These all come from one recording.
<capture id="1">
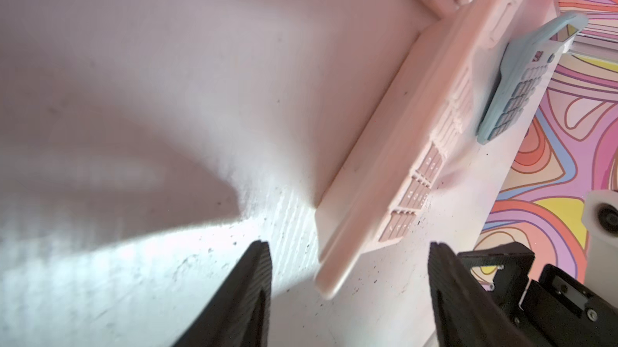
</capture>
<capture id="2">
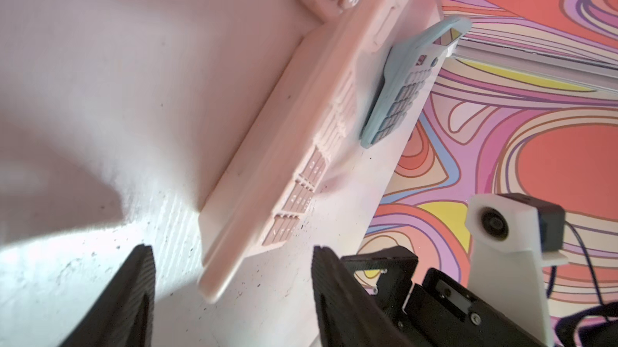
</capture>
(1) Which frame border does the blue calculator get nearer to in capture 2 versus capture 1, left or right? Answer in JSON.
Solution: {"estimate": "left"}
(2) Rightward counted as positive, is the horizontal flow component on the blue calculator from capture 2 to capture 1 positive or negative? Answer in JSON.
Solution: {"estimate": "positive"}
